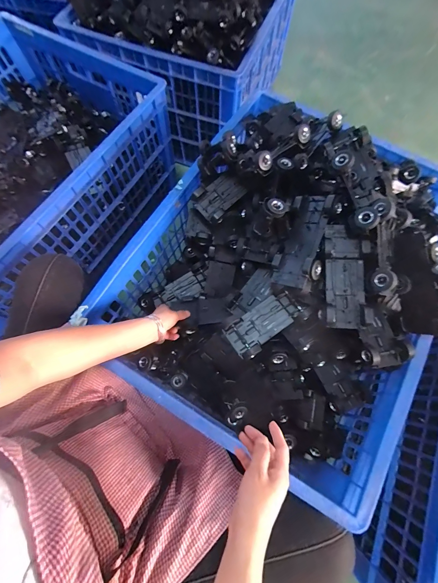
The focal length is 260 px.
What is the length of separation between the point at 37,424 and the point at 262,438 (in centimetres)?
34.8

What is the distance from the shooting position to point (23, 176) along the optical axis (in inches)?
31.07

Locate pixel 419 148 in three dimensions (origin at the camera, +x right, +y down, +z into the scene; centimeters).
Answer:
(84.9, -60.9, 111.3)

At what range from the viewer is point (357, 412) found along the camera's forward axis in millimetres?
580

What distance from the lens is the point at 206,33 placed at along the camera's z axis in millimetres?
784

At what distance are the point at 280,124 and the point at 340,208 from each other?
310 mm

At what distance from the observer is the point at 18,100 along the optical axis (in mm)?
846

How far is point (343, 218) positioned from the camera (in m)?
0.516

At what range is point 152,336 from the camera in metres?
0.508

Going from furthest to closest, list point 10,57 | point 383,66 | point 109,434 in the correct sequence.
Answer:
point 383,66, point 10,57, point 109,434

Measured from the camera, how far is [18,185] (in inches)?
32.09

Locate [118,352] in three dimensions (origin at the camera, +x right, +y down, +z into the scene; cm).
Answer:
(-18.2, 11.1, 47.2)

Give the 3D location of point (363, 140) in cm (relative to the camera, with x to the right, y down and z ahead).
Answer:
(31.2, -32.6, 56.5)

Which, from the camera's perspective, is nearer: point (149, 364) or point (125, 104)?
point (149, 364)

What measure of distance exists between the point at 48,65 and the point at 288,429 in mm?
1280

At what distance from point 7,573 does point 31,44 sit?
1172 millimetres

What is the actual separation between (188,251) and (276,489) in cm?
54.9

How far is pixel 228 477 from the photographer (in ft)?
1.542

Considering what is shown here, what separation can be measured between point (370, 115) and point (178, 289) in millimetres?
1294

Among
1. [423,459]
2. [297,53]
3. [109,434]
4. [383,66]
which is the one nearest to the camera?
[109,434]

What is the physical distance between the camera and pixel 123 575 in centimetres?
34.7

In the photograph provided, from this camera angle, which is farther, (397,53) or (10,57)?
(397,53)

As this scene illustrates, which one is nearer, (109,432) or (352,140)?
(109,432)
